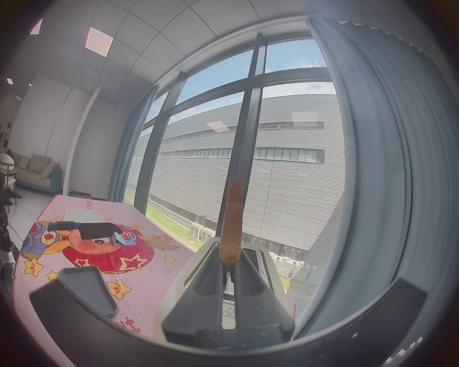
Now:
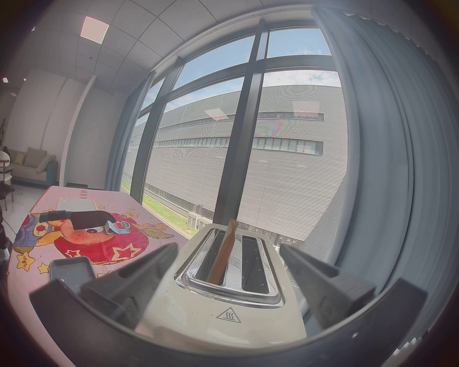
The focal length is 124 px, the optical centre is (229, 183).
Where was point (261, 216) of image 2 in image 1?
[265, 226]
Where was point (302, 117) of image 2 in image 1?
[302, 126]
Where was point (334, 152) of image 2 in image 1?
[336, 159]
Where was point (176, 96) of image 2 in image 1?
[179, 110]
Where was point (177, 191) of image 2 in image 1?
[181, 202]
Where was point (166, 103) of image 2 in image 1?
[170, 116]
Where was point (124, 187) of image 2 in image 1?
[128, 197]
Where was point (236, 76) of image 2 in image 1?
[236, 91]
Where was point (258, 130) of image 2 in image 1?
[259, 141]
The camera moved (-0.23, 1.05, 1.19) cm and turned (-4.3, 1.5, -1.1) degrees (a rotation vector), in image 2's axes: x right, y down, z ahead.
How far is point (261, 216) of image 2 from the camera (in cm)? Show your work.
In image 1: (265, 226)
Lens distortion: small
Corrected for the turn = (265, 226) rotated by (4.3, -1.5, 1.1) degrees = (260, 216)
Disparity in x = 260 − 261 = -1 px, too small to triangulate
Depth by eye ≈ 69.9 cm
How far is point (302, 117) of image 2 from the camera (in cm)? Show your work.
In image 1: (302, 126)
Lens distortion: too large to triangulate
Depth by eye ≈ 62.1 cm
